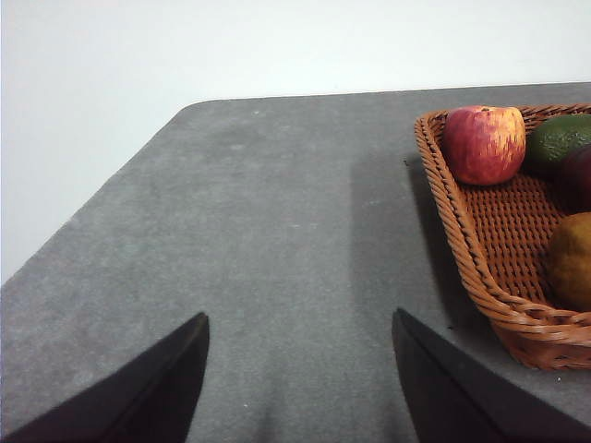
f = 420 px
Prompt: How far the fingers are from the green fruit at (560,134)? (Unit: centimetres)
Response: 34.4 cm

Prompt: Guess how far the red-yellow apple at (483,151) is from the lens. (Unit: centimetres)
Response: 35.5 cm

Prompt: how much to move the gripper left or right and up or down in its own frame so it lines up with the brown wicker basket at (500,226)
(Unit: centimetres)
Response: 15.6 cm to the right, 5.0 cm down

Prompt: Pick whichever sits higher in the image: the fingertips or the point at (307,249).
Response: The point at (307,249)

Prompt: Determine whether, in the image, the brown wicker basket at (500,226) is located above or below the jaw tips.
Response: Above

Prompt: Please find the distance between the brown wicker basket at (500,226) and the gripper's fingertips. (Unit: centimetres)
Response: 26.5 cm

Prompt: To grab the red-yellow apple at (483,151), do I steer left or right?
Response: Right

